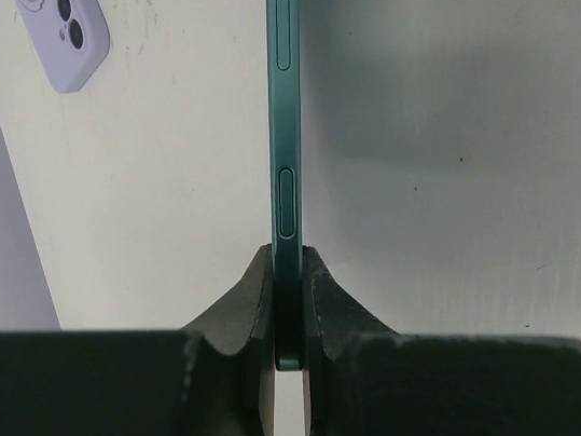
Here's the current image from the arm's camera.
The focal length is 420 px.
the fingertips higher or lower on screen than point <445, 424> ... higher
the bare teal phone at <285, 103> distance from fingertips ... 6 cm
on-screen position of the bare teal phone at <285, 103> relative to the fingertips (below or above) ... above
